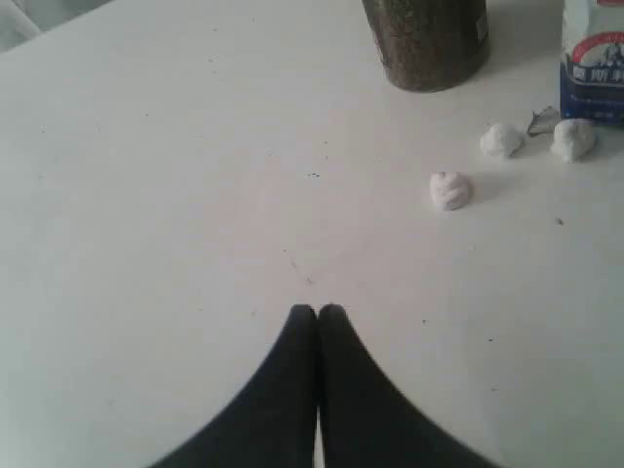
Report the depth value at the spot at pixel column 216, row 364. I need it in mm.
257 millimetres
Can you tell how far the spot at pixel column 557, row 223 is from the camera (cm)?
23.2 centimetres
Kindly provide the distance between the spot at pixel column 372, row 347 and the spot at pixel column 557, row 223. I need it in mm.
107 millimetres
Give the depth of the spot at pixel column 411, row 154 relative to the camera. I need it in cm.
29.4 centimetres
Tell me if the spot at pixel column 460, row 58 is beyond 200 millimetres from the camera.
yes
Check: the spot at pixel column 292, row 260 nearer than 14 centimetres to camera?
no
